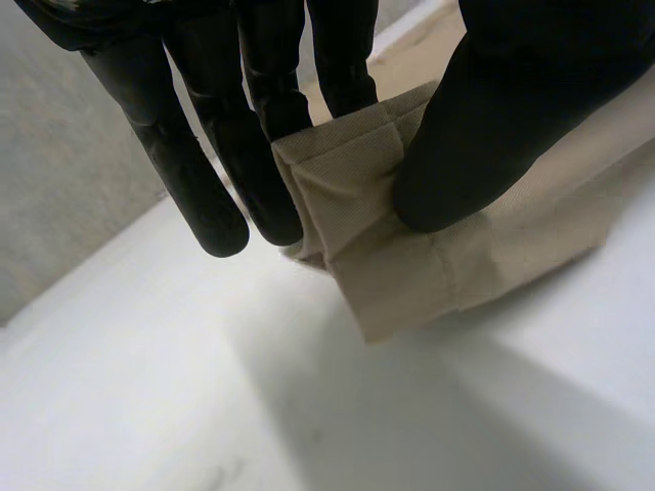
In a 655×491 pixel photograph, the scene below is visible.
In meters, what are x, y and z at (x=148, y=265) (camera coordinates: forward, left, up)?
(0.455, 0.204, -0.019)

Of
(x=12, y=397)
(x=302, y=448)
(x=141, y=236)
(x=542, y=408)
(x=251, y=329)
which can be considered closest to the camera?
(x=542, y=408)

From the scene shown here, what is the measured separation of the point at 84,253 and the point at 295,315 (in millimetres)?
532

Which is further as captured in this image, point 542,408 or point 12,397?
point 12,397

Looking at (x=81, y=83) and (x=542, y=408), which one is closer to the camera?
(x=542, y=408)

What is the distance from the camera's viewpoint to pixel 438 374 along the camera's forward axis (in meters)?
0.16

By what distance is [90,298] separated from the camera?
1.562 feet

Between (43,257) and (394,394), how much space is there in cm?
63.9

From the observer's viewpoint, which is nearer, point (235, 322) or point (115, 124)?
point (235, 322)

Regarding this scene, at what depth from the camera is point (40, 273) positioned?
0.61 meters

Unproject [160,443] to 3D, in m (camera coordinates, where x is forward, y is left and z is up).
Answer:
(0.219, 0.092, -0.107)

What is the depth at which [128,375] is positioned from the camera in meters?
0.29

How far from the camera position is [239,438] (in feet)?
0.63

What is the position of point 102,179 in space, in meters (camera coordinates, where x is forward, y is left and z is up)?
(0.617, 0.349, 0.107)

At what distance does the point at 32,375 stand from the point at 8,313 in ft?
0.94

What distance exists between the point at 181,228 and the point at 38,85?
0.990 feet

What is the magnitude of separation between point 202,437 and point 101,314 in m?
0.27

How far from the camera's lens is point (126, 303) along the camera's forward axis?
0.41 metres

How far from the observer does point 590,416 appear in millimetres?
127

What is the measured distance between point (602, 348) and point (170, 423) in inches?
8.49

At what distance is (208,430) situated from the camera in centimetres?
20.8

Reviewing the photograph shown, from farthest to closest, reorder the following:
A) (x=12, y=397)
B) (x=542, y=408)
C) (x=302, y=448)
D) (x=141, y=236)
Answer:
(x=141, y=236), (x=12, y=397), (x=302, y=448), (x=542, y=408)

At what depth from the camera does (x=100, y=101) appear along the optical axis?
590 millimetres
